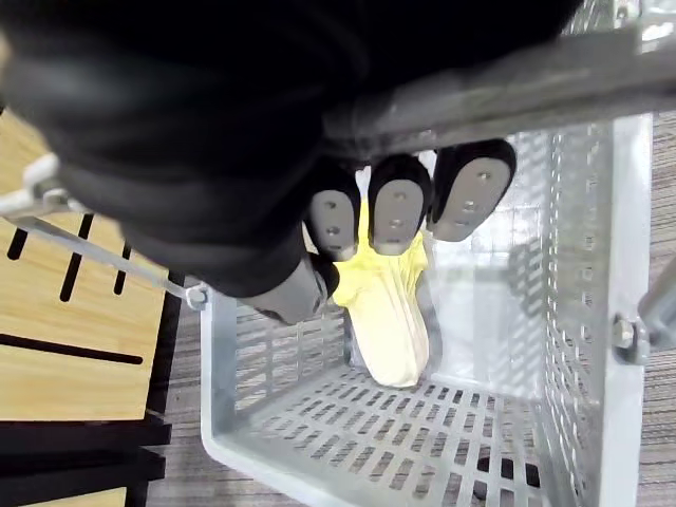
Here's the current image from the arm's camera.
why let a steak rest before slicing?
Resting helps it hold on to more of its juices when you cut it.

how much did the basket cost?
Can't tell from a photo.

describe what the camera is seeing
A black robotic hand with grey fingertip pads reaches into a pale grey slotted plastic basket, with a soft yellow and whitish item at its fingers. The basket has metal bar handles and sits over a grey streaked surface. To the left is a light wood-look panel with black slots.

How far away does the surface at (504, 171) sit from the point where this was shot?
Roughly 79 mm from the viewpoint.

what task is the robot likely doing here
Picking or placing a soft yellow item in a basket.

